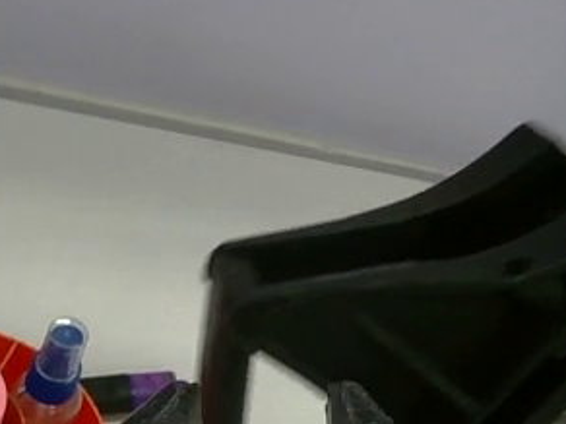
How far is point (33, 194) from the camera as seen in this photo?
0.58m

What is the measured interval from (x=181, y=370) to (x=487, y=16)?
46.0cm

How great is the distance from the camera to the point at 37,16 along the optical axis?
0.67 m

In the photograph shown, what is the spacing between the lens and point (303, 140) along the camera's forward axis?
2.640 feet

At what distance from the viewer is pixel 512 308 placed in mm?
210

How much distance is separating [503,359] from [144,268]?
0.39m

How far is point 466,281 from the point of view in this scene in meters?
0.20

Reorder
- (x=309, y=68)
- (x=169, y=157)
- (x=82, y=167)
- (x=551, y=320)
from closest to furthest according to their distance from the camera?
(x=551, y=320) → (x=82, y=167) → (x=169, y=157) → (x=309, y=68)

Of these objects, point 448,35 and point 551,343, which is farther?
point 448,35

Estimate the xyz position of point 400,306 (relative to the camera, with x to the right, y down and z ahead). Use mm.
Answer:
(33, 26, 209)

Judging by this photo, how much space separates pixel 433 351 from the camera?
8.44 inches

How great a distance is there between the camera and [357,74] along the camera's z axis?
768 millimetres

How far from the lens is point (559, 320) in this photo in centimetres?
21.2

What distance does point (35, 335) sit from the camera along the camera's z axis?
1.613ft

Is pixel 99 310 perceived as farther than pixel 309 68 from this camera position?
No

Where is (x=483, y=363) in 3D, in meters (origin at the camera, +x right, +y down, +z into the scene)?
(0.059, 0.044, 0.217)

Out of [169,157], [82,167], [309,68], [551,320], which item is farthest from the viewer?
[309,68]

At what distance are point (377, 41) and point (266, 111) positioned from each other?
12.7cm

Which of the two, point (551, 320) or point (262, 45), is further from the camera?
point (262, 45)

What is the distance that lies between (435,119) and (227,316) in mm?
656

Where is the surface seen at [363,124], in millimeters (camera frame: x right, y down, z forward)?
(85, -90, 815)

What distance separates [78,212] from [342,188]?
27.2 centimetres

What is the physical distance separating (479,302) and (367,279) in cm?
3.2
